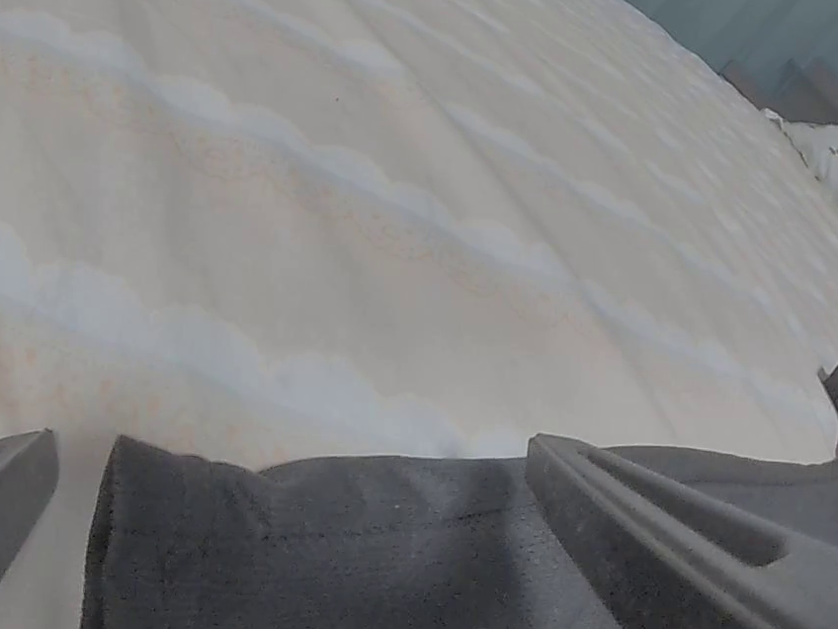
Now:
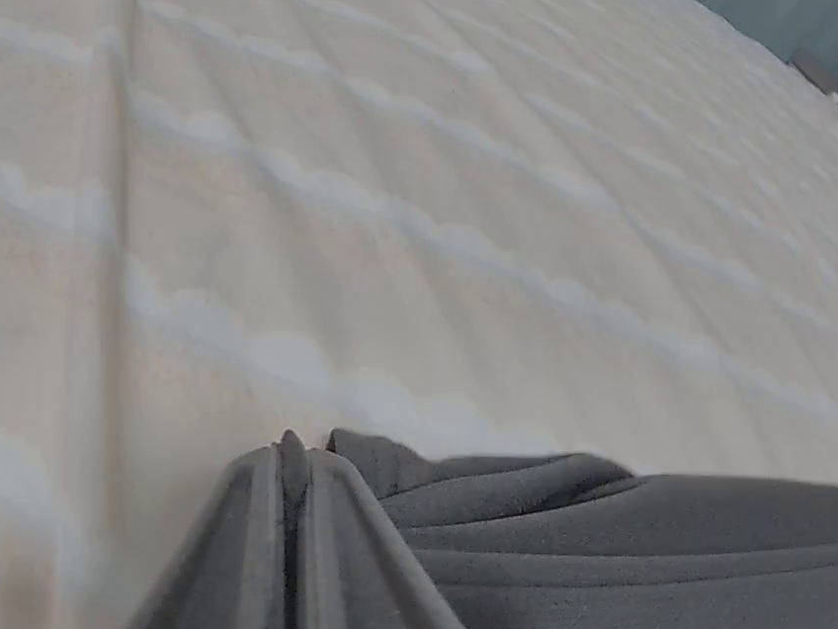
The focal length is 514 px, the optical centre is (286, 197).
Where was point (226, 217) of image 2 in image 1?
out of view
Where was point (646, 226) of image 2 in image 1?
[609, 303]
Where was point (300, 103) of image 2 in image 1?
[63, 118]
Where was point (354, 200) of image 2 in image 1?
[111, 310]
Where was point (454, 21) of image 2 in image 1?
[354, 0]
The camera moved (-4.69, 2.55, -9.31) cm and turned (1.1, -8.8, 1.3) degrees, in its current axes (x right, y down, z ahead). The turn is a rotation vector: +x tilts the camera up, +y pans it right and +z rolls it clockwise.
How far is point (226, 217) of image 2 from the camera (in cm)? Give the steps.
In image 1: out of view, so can't triangulate
Estimated depth ≈ 17.8 cm
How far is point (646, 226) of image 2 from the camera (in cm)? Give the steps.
In image 1: (609, 303)
Lens distortion: too large to triangulate
Estimated depth ≈ 25.1 cm
